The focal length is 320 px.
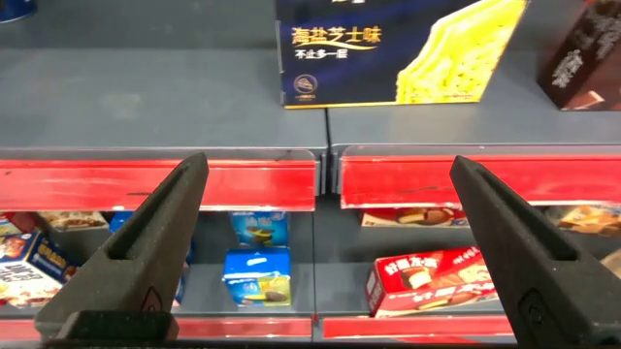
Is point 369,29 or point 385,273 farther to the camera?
point 385,273

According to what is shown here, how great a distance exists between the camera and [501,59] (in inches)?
11.64

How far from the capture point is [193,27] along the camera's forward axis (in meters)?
0.335

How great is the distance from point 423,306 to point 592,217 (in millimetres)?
375

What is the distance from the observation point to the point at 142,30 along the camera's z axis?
332mm

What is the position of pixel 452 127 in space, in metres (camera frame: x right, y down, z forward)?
(0.109, -0.035, 0.238)

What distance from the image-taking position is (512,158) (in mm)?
224

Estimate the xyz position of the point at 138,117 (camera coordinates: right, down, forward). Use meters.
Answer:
(-0.133, -0.044, 0.247)

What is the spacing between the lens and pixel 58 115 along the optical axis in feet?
0.816

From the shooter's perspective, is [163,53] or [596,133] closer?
[596,133]

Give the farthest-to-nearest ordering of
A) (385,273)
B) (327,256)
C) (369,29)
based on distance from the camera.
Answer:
1. (327,256)
2. (385,273)
3. (369,29)

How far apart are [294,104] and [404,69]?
0.282 ft

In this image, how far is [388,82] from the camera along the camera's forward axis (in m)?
0.239

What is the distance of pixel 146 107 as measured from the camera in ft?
0.837

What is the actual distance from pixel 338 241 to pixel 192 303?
11.00 inches

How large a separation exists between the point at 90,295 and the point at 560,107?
31.8 centimetres

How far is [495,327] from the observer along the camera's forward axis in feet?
1.740

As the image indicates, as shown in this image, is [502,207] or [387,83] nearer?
[502,207]

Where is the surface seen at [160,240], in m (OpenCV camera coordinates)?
(-0.039, 0.018, 0.083)

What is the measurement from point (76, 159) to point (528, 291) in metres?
0.272

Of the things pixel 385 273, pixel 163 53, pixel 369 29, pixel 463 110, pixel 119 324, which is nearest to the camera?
pixel 119 324

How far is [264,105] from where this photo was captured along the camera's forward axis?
25.6 cm
